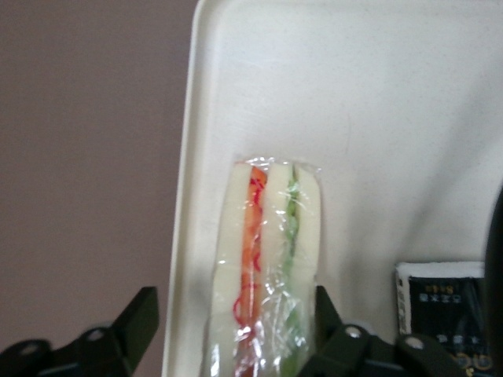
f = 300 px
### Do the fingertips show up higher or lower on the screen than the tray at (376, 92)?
The fingertips are lower in the picture.

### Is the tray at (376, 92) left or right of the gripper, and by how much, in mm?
75 millimetres right to line up with the tray at (376, 92).

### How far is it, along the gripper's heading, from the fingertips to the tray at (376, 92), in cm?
That'd be 2 centimetres.

